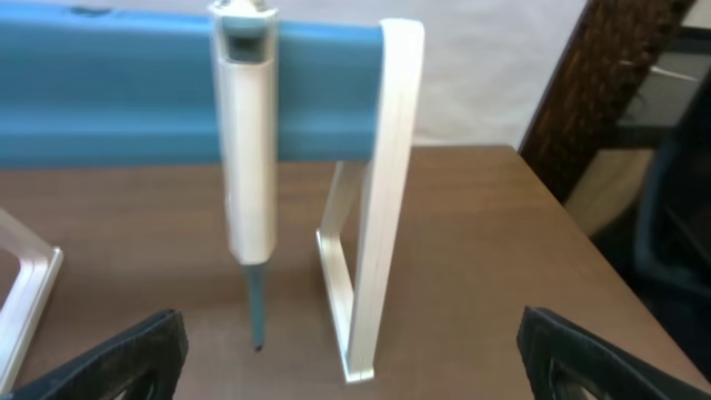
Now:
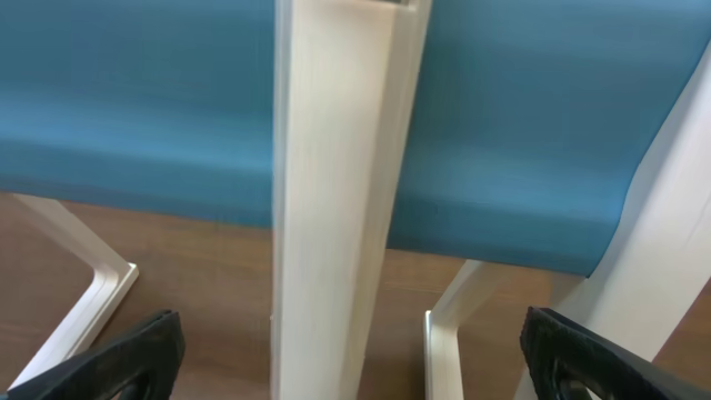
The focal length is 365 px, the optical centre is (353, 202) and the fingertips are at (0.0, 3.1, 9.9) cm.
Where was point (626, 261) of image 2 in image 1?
[377, 149]
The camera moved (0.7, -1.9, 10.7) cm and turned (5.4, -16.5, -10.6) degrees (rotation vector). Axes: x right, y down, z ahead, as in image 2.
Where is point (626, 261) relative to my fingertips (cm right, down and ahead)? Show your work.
Match in image 1: (377, 149)
Lens distortion: small
With the camera's turn undone = (377, 149) rotated by (-5.4, 16.5, 10.6) degrees = (493, 197)
Disparity in x = 493 - 626 = -133 px
Pixels from centre = 493 - 353 = 140 px
Depth = (focal length * move right - pixels from centre * move ahead) / disparity = (365 * 0.7 - 140 * 10.7) / (-133) = (255.5 - 1498) / (-133) = -1242.5 / (-133) = 9.3 cm
Right of the camera = (x - centre x) * depth / focal length = (626 - 353) * 9.3 / 365 = 7.0 cm
Down from the camera = (y - centre y) * depth / focal length = (261 - 202) * 9.3 / 365 = 1.5 cm
From the fingertips = (right, down, depth) - fingertips = (7.0, 1.5, 9.3) - (0.0, 3.1, 9.9) = (7.0, -1.6, -0.6) cm
Between the fingers? no
